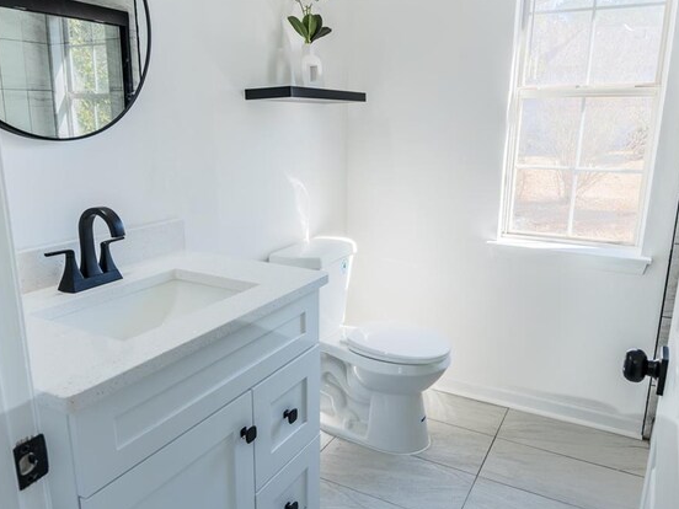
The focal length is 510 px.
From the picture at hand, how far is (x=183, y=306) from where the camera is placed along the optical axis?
1.50 m

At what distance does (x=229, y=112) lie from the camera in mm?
1886

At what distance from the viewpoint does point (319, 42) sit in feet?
7.59

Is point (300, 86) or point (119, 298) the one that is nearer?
point (119, 298)

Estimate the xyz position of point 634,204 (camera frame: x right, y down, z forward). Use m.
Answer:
(1.26, -0.21, 2.20)

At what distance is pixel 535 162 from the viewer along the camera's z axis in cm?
234

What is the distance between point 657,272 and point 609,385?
1.83ft

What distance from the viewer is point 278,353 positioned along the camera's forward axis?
4.40ft

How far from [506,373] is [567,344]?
332mm

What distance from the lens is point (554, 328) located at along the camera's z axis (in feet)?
7.81

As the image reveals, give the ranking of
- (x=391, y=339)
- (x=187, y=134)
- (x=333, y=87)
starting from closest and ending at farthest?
(x=187, y=134) < (x=391, y=339) < (x=333, y=87)

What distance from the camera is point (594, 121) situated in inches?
86.7

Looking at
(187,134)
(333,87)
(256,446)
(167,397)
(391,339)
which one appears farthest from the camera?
(333,87)

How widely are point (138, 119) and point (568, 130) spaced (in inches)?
69.7

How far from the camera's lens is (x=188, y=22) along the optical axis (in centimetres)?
167

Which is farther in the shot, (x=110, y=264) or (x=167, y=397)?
(x=110, y=264)

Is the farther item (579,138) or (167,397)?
(579,138)

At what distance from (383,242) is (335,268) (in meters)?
0.55

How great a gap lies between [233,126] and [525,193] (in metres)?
1.37

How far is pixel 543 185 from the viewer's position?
235 cm

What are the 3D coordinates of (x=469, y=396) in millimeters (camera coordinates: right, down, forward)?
(670, 733, 2651)

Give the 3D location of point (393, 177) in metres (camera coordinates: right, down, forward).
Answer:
(0.27, -0.39, 2.60)

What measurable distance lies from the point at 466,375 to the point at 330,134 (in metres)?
1.41
